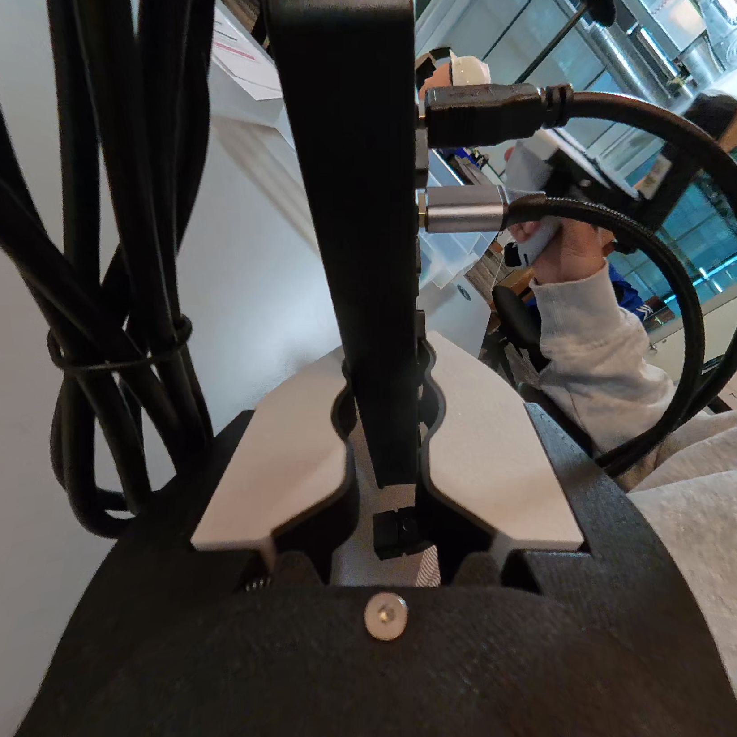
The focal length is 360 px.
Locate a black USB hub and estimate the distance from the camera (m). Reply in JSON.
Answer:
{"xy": [348, 173], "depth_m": 0.067}

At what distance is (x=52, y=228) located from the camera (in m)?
0.180

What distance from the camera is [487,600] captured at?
0.050 m

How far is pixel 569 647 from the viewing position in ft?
0.147

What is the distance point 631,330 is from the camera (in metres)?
0.362

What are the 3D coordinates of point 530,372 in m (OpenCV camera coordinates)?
(1.364, 0.036, 2.889)

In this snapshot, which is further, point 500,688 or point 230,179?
point 230,179

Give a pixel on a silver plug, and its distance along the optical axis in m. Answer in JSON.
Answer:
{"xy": [462, 215], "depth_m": 0.090}

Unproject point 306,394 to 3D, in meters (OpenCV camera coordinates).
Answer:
(-0.016, 0.007, 0.100)

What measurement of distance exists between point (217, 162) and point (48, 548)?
0.303 m

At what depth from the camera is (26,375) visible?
14.0 cm

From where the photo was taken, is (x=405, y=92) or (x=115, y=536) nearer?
(x=405, y=92)

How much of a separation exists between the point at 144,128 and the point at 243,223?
25.0 cm

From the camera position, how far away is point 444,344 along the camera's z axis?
11.8cm

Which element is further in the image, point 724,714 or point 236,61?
point 236,61

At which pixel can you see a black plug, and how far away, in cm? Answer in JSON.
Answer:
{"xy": [483, 115], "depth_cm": 8.3}

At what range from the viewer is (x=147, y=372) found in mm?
75

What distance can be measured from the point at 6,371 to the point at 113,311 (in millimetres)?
103

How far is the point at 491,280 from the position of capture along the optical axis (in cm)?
444.7
